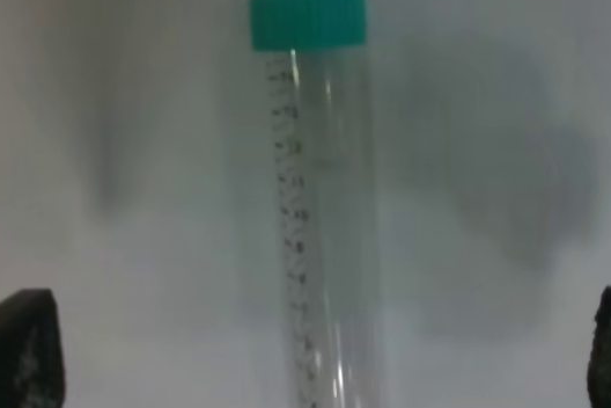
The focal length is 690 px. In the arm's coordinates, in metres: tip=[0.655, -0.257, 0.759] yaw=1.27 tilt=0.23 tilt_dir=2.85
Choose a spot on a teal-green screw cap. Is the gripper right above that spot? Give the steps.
Teal-green screw cap: at (309, 17)
Spot straight below the gripper: (320, 263)
Error right in the picture ~ -0.003 m
Error up in the picture ~ 0.056 m
Picture right, in the arm's axes = (cos(yaw), sin(yaw)) = (cos(1.27), sin(1.27)) = (0.296, 0.955)
Picture up, in the arm's axes = (-sin(yaw), cos(yaw)) = (-0.955, 0.296)
Move = error right * picture right + error up * picture up = -0.003 * (0.296, 0.955) + 0.056 * (-0.955, 0.296) = (-0.054, 0.014) m
New position = tip + move = (0.655, -0.257) + (-0.054, 0.014) = (0.601, -0.243) m
Length of the move = sqrt((-0.054)**2 + 0.014**2) = 0.056 m
Lined up (within 0.02 m)? 0.056 >= 0.02, so no
